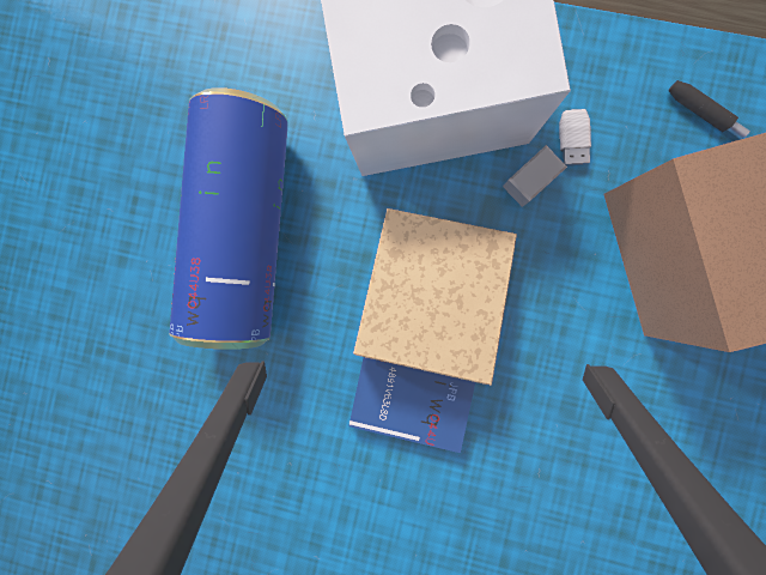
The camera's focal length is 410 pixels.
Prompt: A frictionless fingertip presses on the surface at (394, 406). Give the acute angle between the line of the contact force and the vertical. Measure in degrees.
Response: 0°

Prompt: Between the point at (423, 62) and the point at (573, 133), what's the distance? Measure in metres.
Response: 0.107 m

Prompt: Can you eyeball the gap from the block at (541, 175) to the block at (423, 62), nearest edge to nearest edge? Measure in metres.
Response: 0.008 m

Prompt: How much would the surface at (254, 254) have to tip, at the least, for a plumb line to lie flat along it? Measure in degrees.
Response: 36°

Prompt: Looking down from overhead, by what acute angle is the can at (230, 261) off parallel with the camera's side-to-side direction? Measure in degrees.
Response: 85°

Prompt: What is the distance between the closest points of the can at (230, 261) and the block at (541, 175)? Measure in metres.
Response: 0.128 m

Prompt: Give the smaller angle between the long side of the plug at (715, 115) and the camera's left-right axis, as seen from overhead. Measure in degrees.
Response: 37°

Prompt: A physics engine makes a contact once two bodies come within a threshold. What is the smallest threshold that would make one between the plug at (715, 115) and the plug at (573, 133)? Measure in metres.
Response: 0.047 m

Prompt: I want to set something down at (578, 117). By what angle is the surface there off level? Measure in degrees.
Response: 5°

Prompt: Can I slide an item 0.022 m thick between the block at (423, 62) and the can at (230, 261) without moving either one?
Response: Yes

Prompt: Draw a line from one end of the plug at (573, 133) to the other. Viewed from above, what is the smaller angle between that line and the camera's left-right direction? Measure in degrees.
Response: 88°

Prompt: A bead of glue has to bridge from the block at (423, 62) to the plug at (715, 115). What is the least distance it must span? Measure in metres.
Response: 0.082 m

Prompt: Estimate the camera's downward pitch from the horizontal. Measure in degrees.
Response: 86°

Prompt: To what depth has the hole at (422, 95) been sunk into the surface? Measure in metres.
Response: 0.006 m

